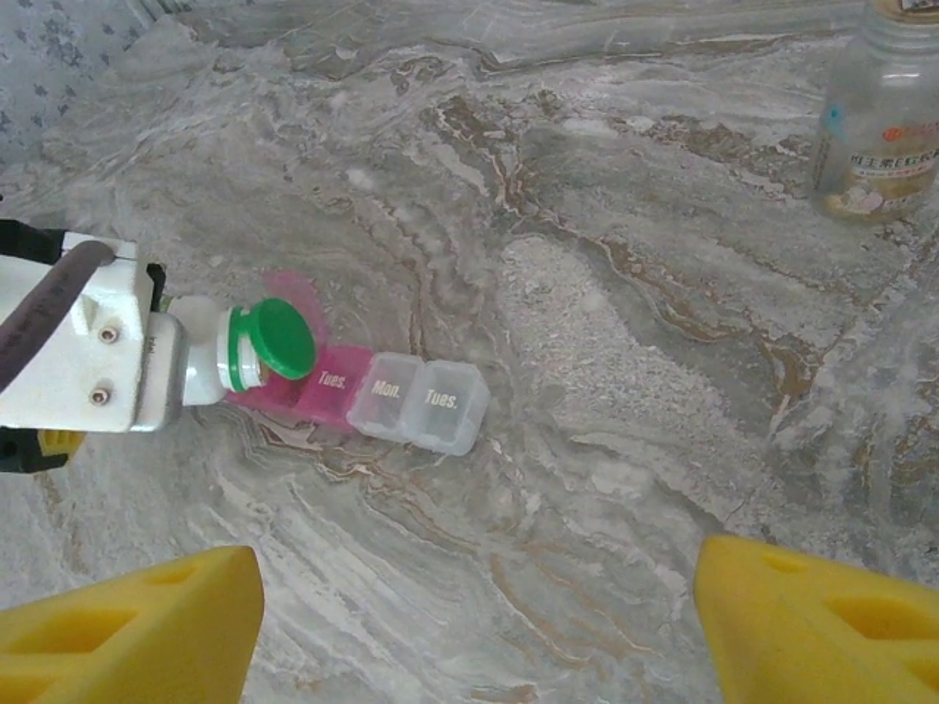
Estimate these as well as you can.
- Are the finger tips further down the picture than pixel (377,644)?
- no
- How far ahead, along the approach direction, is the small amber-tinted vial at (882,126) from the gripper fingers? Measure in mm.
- around 172 millimeters
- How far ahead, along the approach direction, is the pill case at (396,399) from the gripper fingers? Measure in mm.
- around 158 millimeters
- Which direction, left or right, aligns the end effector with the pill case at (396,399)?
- left
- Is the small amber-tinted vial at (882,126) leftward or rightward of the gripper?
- right
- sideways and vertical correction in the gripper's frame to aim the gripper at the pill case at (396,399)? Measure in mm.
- 34 millimeters to the left, 59 millimeters down
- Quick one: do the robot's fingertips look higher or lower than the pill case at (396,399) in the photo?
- lower
